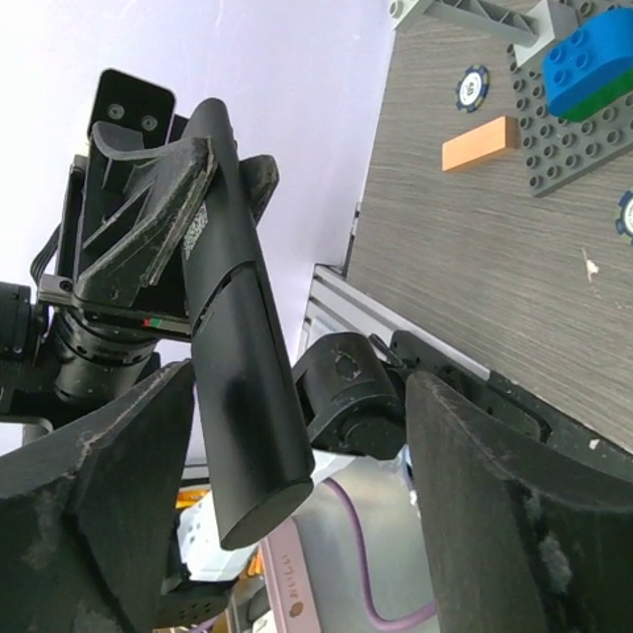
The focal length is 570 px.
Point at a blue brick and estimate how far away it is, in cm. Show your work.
Position in the image: (603, 49)
Endpoints: (574, 33), (608, 83)
Apparent span = √((608 − 574)² + (83 − 33)²) = 60 px
Physical span ≈ 3.6 cm
Depth = focal length × physical span ÷ apparent span = 570 × 3.6 ÷ 60 = 34.2 cm
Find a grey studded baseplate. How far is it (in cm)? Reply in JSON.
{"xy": [567, 148], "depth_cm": 38.5}
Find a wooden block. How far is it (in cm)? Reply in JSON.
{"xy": [489, 139], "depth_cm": 44.9}
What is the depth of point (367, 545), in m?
0.606
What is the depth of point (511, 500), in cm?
7.0
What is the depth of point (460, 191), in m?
0.498
